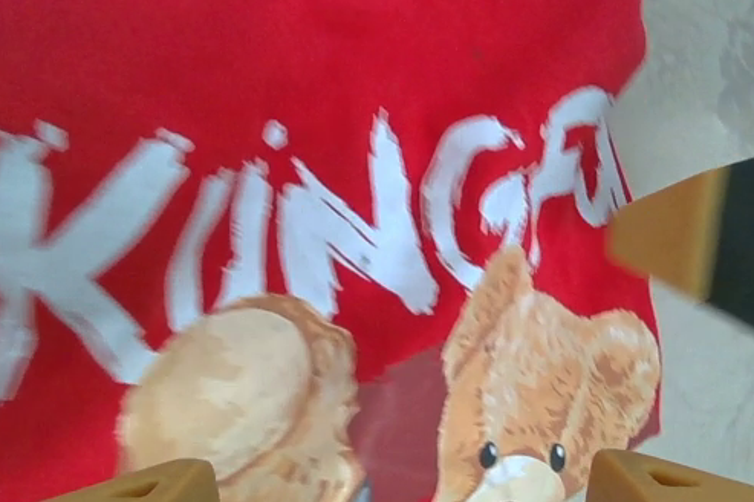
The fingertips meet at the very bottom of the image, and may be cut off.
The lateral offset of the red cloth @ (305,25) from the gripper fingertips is 1 in left.
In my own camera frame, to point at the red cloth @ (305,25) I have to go up.
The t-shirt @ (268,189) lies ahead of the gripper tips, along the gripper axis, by 3 in.
